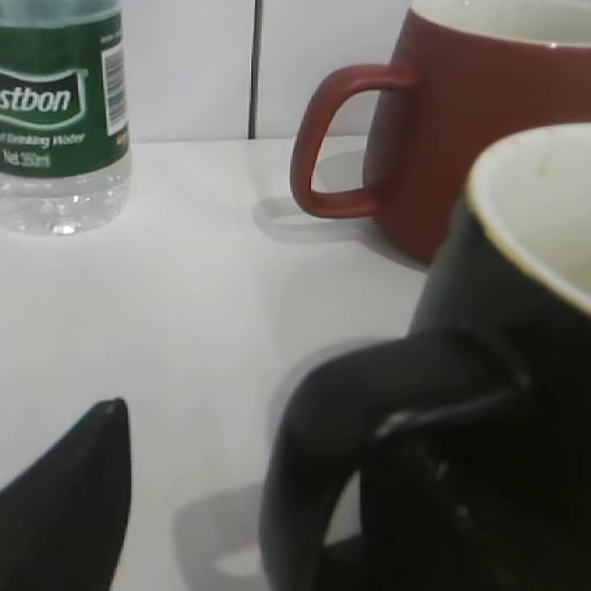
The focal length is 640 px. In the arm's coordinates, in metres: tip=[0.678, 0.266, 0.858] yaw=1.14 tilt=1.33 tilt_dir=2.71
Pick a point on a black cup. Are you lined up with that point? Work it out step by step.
Black cup: at (555, 374)
Spot straight below the gripper: (235, 555)
Error right in the picture: about 0.038 m
Error up in the picture: about -0.020 m, ignoring height (the point only appears above the landing spot because of the viewpoint)
Picture right, in the arm's axes = (cos(yaw), sin(yaw)) = (cos(1.14), sin(1.14)) = (0.418, 0.909)
Picture up, in the arm's axes = (-sin(yaw), cos(yaw)) = (-0.909, 0.418)
Move = error right * picture right + error up * picture up = 0.038 * (0.418, 0.909) + (-0.020) * (-0.909, 0.418) = (0.034, 0.026) m
Target = tip + move = (0.678, 0.266) + (0.034, 0.026) = (0.712, 0.292) m
Distance to move = sqrt(0.034^2 + 0.026^2) = 0.043 m
Lined up (within 0.02 m)? 0.043 >= 0.02, so no
